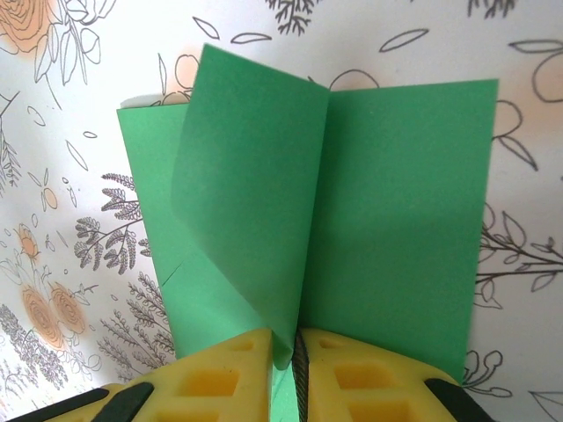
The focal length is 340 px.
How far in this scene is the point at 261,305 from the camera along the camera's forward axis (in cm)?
8.4

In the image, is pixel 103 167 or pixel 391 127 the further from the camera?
pixel 103 167

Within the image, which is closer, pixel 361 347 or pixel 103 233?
pixel 361 347

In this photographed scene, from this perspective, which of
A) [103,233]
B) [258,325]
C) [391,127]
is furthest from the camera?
[103,233]

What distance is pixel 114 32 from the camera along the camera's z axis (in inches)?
3.53

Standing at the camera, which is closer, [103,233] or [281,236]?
[281,236]

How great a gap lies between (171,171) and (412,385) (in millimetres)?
76

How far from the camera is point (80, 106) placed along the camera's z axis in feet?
0.357

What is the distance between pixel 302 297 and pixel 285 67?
0.174 ft

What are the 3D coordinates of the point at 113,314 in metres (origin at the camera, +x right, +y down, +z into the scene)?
(-0.073, 0.044, 0.146)

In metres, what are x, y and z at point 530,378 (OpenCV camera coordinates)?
(0.046, 0.032, 0.064)

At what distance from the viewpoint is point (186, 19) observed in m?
0.077

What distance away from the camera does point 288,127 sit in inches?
2.60

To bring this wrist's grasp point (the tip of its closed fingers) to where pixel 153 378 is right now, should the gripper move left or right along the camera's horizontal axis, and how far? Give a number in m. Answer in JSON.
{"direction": "left", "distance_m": 0.026}

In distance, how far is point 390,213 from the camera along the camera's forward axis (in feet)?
0.219

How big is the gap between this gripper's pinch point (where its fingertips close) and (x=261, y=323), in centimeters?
0.9

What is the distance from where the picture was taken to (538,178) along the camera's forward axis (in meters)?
0.053

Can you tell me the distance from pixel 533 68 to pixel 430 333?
0.051 metres

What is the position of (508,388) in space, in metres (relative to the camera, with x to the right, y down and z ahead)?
(0.044, 0.035, 0.067)

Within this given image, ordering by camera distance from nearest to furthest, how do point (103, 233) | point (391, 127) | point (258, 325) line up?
point (391, 127), point (258, 325), point (103, 233)

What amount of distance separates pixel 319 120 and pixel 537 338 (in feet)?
0.183

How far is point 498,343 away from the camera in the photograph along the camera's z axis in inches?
2.55

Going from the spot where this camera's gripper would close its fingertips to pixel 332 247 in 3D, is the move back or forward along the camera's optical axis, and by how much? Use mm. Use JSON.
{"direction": "back", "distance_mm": 17}

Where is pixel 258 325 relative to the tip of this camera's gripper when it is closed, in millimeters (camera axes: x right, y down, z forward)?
(-8, -3, 3)

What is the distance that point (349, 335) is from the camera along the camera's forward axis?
0.266 ft

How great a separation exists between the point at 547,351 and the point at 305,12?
7.5 cm

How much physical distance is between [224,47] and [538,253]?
0.236ft
